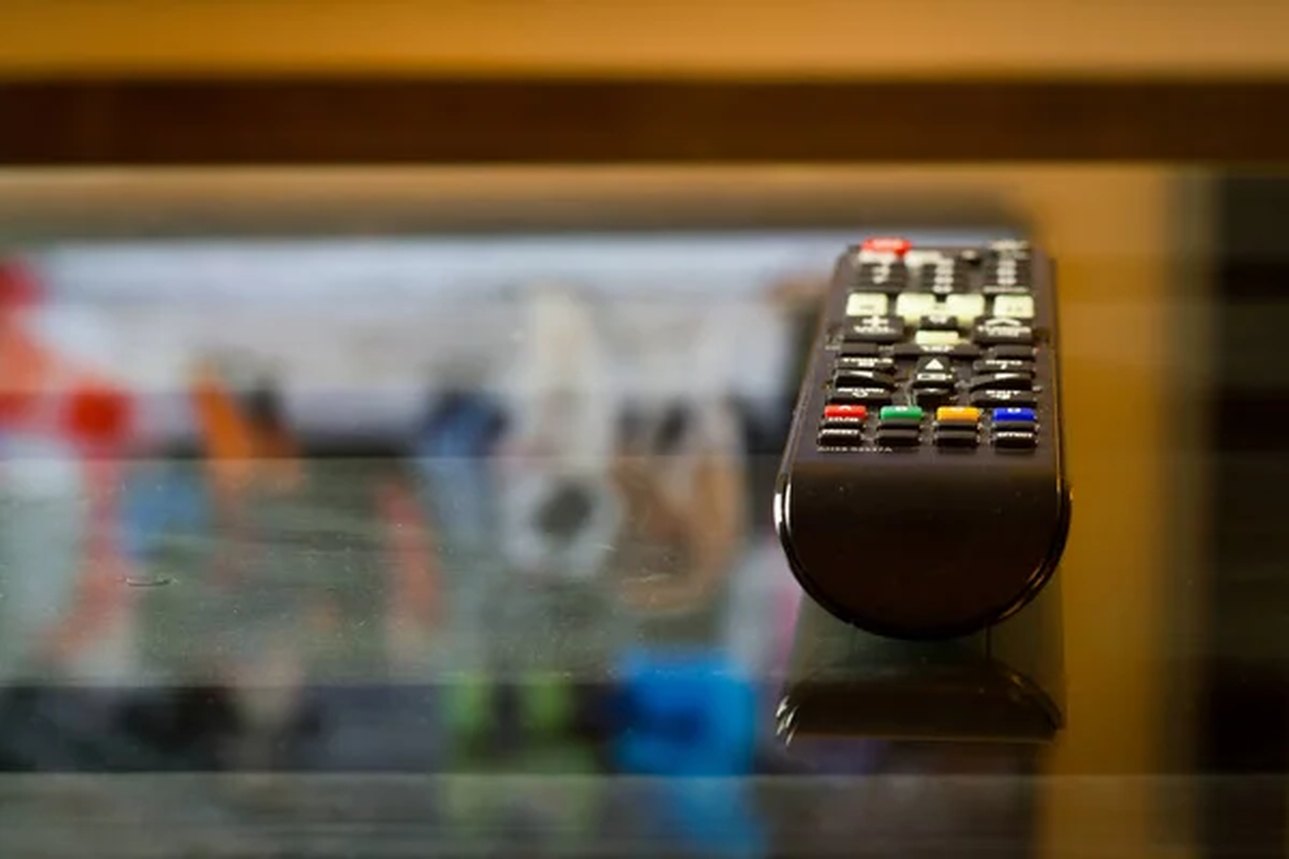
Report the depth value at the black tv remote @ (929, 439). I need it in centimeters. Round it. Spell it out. fifty-nine centimetres
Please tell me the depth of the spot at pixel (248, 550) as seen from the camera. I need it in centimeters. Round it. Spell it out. sixty-four centimetres
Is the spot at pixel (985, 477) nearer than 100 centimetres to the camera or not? yes
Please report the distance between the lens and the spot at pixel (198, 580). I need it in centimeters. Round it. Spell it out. sixty-one centimetres
